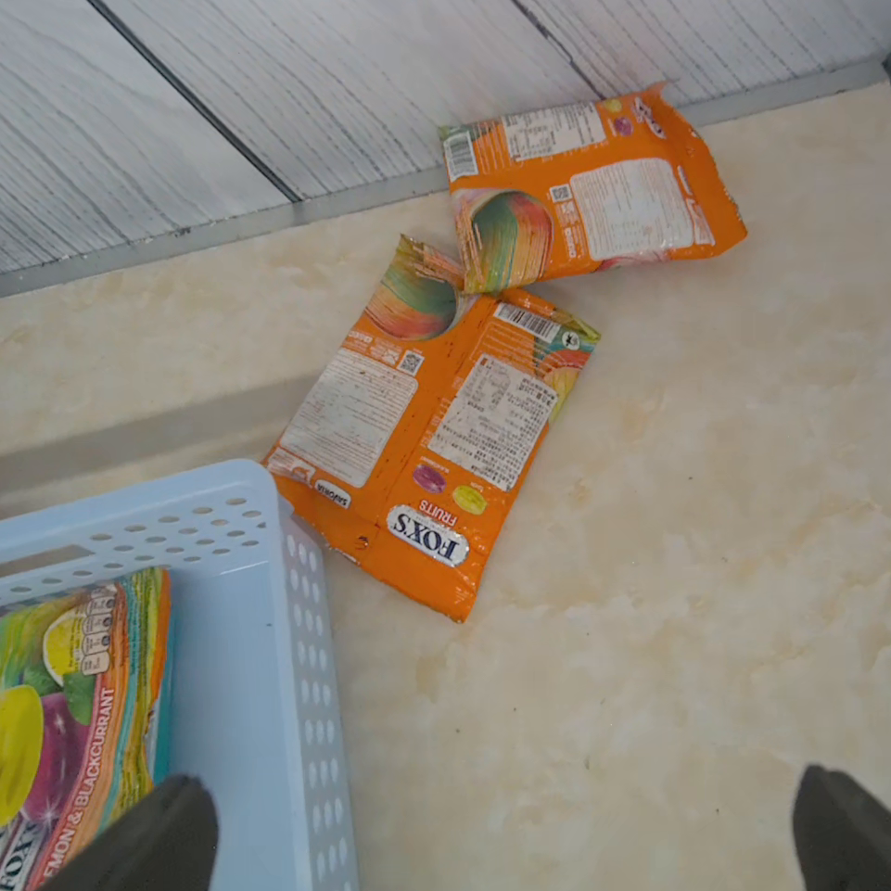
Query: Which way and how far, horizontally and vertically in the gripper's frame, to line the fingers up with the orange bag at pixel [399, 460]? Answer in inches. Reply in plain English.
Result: The alignment correction needed for the orange bag at pixel [399, 460] in the gripper's own frame is 2.3 inches left and 2.9 inches down.
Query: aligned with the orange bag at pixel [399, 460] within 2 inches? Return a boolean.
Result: False
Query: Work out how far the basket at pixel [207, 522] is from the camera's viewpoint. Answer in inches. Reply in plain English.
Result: The range from the camera to the basket is 11.0 inches.
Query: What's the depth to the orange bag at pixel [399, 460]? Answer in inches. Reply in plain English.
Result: Seen from the camera, the orange bag at pixel [399, 460] lies at a depth of 12.9 inches.
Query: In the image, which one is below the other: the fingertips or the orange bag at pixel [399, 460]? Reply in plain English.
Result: In the image, the fingertips are below the orange bag at pixel [399, 460].
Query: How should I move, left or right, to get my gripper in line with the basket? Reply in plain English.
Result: With respect to the fingers, the basket is located on the left.
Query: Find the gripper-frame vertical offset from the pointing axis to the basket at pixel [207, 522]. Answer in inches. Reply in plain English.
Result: The TCP, moving up or down in the gripper frame to center on the basket at pixel [207, 522], needs to go 2.8 inches down.
